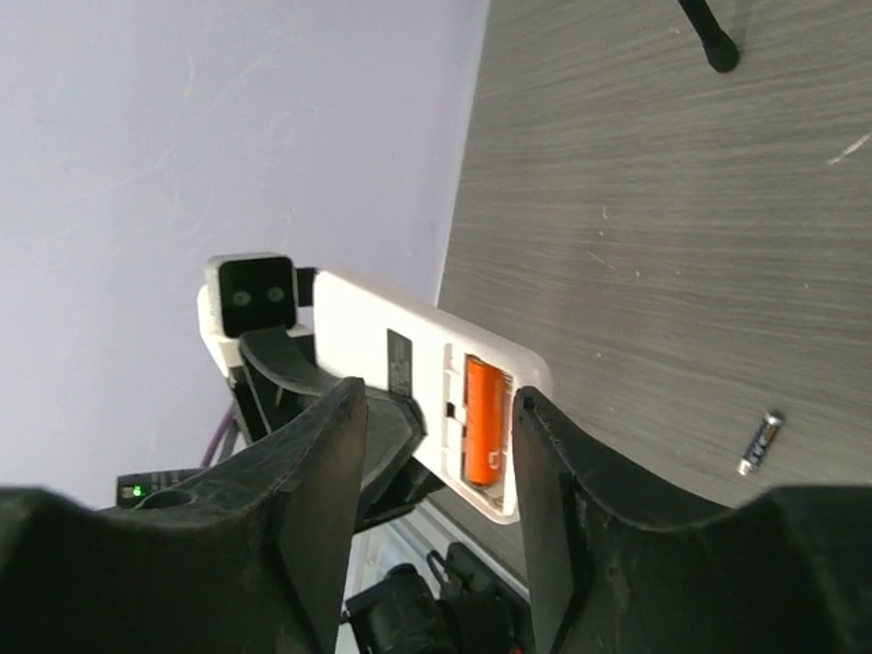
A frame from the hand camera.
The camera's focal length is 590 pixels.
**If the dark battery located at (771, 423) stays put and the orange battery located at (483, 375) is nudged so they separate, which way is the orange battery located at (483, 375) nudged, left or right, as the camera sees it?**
Left

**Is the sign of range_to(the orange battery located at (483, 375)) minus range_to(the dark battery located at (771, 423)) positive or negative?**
Negative

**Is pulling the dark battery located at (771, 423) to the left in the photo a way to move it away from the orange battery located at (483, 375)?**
No

